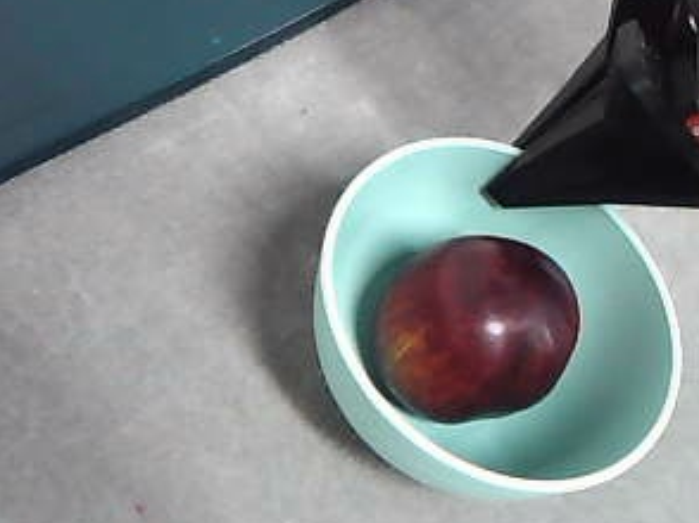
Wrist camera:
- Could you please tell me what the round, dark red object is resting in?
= A mint-green bowl with a white rim
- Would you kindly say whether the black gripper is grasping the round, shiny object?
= No, it isn't grasping it
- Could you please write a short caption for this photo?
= A shiny dark red fruit sits in a mint-green bowl on a grey surface, with a black gripper tip at the rim.
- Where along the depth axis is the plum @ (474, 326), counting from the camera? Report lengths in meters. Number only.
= 0.320
